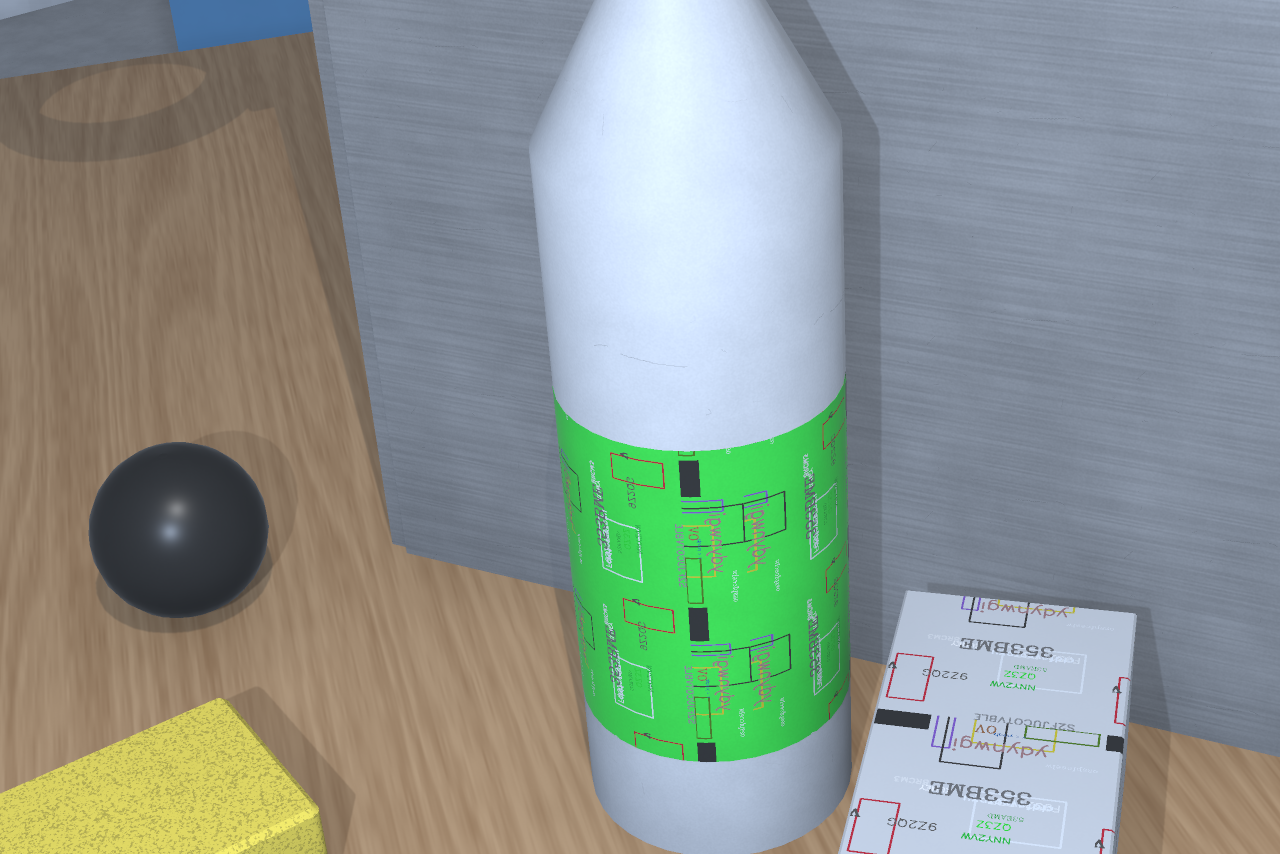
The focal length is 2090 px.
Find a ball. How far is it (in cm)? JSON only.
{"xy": [178, 530], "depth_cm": 76.1}
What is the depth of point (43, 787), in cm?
66.5
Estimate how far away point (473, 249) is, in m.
0.735
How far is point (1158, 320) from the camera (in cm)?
63.2
